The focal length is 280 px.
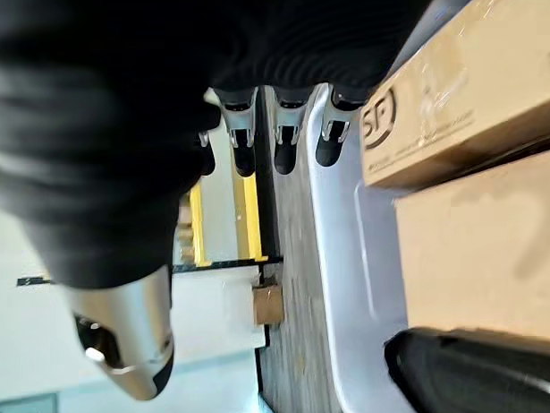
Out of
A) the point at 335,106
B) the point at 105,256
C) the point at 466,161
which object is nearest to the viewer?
the point at 105,256

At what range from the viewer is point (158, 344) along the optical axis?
0.245ft

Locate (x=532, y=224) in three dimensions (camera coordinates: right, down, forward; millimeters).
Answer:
(245, 17, 276)

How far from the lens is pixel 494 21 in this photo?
0.269 m

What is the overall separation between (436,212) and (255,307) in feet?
3.838

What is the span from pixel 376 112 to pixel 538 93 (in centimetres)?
18.8

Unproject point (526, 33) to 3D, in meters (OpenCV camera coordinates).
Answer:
(0.211, -0.145, 0.246)

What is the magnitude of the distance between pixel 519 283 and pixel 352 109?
287mm

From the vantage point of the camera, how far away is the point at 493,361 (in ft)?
0.924

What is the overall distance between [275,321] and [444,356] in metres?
1.155

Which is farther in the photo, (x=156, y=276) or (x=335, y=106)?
(x=335, y=106)

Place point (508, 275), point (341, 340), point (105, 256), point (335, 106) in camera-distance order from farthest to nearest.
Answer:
point (341, 340) > point (508, 275) > point (335, 106) > point (105, 256)

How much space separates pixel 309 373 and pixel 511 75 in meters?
1.277

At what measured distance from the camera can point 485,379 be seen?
286mm

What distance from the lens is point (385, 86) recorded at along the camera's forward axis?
39.4cm

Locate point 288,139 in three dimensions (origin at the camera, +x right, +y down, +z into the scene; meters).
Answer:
(0.007, -0.038, 0.161)

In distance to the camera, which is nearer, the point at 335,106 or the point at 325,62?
the point at 325,62

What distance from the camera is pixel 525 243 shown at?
28.1 cm

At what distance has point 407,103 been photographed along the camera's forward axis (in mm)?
363

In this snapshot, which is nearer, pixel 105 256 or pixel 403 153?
pixel 105 256

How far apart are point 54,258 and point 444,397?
428 mm

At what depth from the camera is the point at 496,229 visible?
1.001 ft

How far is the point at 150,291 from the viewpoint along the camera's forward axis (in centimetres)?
6.6
